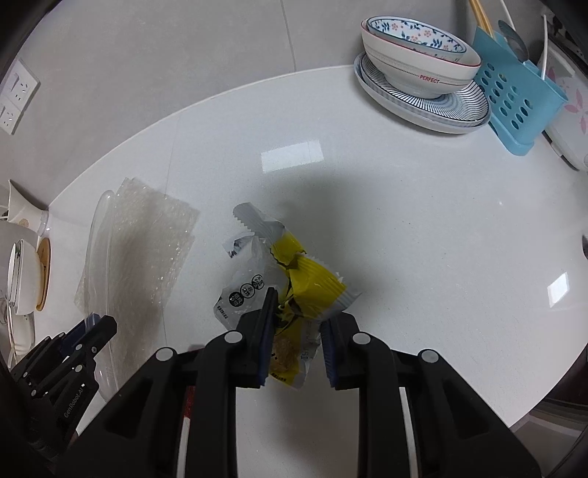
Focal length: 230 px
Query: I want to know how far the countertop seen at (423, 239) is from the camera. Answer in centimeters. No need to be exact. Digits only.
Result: 19
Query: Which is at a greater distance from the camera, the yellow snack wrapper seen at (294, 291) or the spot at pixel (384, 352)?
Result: yellow snack wrapper seen at (294, 291)
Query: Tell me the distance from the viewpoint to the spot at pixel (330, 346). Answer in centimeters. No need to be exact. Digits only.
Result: 8
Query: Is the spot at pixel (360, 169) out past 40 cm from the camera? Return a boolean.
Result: False
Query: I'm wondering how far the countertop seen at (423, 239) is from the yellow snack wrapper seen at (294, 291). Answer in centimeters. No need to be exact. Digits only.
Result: 15
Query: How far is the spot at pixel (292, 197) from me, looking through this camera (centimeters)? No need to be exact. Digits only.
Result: 21
